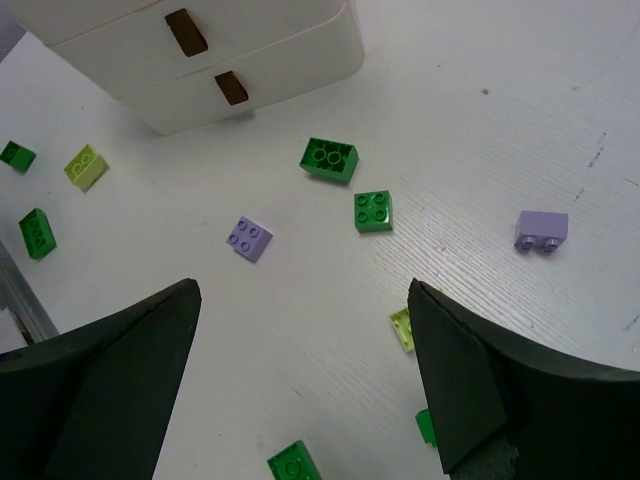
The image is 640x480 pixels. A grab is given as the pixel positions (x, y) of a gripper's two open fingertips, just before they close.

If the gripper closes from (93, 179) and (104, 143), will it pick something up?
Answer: No

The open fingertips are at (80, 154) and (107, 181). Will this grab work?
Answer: Yes

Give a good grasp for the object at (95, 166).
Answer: [[67, 191], [116, 146]]

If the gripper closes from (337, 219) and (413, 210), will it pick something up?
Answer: Yes

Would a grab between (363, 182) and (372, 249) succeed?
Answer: Yes

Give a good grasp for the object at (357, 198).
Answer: [[345, 216], [403, 211]]

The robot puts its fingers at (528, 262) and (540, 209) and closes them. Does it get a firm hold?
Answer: Yes

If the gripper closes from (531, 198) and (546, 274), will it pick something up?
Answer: Yes

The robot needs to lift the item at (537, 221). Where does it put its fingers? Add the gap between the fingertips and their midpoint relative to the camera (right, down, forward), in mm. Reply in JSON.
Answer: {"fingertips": [[535, 263], [539, 209]], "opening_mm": 46, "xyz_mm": [173, -8, 310]}

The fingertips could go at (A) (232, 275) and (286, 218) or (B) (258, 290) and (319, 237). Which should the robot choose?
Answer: A

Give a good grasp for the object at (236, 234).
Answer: [[225, 224], [278, 257]]

